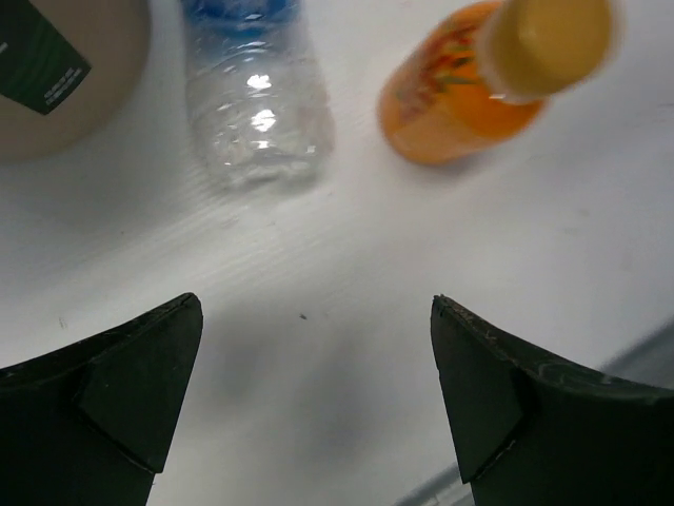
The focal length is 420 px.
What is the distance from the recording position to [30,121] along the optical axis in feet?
0.520

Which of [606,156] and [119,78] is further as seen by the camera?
[606,156]

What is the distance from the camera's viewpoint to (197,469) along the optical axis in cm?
23.8

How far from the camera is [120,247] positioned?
222mm

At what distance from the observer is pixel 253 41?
0.747 ft

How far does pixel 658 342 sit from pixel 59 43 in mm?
391

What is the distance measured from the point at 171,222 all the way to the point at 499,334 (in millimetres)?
182

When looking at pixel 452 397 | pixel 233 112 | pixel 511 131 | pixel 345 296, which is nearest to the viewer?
pixel 452 397

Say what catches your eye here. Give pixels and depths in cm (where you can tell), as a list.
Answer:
- clear bottle [255,100]
- orange bottle [463,89]: 16.8 cm
- bin [106,95]: 20.2 cm

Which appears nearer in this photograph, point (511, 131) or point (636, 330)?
point (511, 131)

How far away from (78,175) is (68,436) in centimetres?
17.9

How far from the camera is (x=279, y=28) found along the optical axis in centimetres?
23.0

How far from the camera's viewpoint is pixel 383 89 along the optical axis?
0.239 metres

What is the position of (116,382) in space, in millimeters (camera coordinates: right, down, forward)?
(-48, 28, 92)

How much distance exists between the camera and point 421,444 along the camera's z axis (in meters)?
0.265

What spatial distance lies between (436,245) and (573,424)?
203 mm

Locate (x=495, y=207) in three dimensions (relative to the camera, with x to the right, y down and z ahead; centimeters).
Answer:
(10.7, -3.2, 26.5)

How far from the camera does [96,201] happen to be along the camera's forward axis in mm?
218
